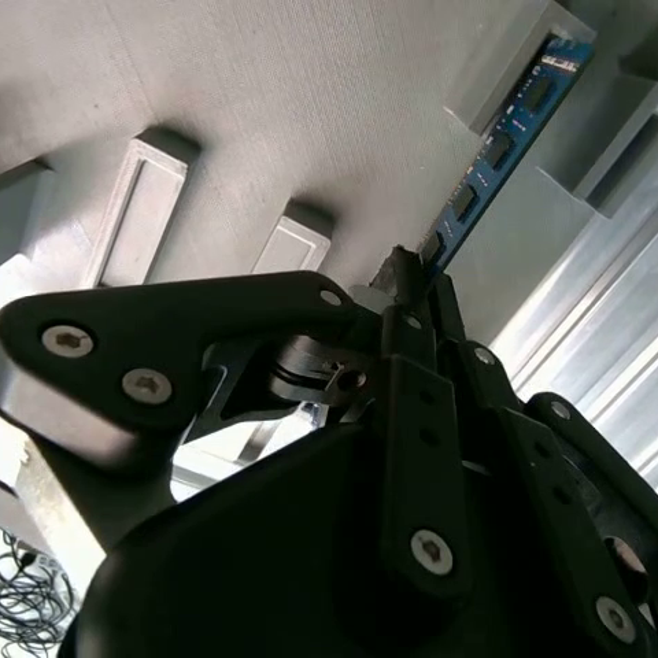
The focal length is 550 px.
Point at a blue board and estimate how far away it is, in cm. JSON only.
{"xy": [559, 62], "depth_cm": 13.2}
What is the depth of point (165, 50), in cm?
15.1
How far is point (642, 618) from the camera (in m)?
0.070
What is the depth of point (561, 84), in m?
0.130
